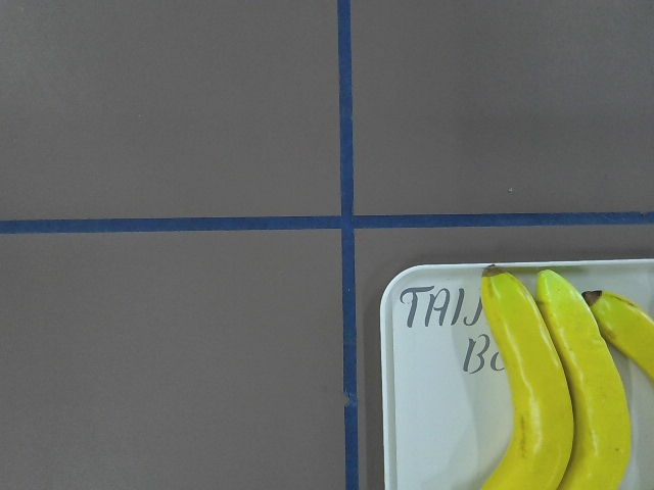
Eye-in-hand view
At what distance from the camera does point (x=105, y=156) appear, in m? About 0.355 m.
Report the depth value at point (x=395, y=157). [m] About 0.366 m.
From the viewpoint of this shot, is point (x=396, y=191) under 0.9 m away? Yes.
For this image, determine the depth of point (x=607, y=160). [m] About 0.375 m.
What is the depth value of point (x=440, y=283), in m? About 0.366 m.
